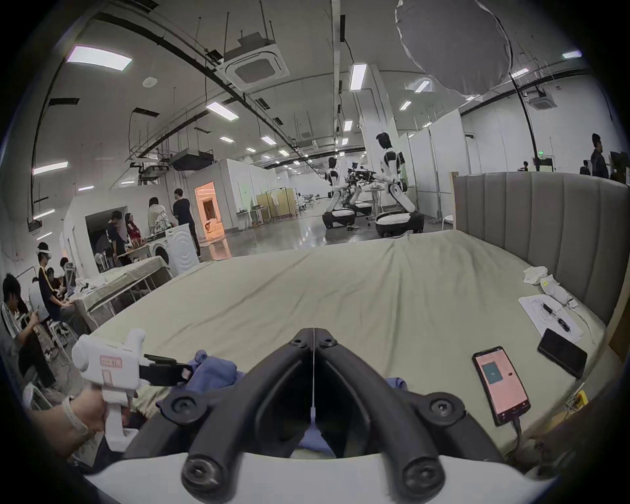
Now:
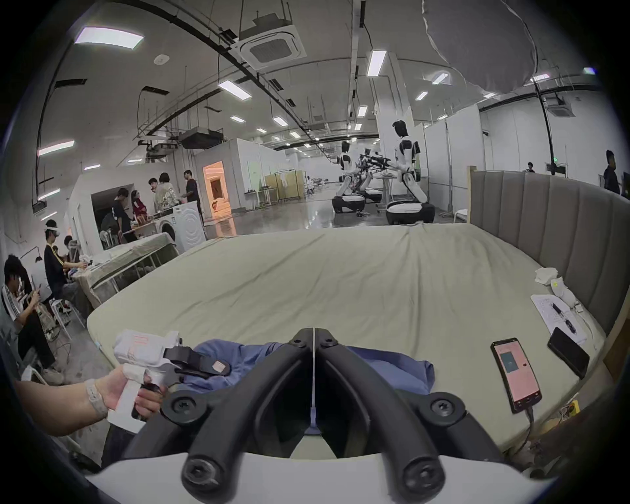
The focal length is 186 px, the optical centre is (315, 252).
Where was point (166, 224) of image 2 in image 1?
[159, 248]
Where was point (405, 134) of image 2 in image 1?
[388, 146]
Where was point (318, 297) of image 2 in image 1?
[300, 316]
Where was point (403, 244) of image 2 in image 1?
[387, 258]
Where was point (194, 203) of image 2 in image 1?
[186, 225]
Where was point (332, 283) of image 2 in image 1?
[313, 303]
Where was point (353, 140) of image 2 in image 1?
[341, 154]
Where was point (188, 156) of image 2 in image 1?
[180, 178]
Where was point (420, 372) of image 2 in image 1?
hidden
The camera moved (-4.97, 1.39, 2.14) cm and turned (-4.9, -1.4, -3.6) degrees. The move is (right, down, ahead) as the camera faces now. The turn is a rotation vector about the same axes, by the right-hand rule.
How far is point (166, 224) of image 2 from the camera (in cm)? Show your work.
In image 1: (159, 248)
Lens distortion: too large to triangulate
Depth ≈ 227.8 cm
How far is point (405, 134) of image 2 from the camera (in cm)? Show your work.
In image 1: (388, 146)
Lens distortion: too large to triangulate
Depth ≈ 205.4 cm
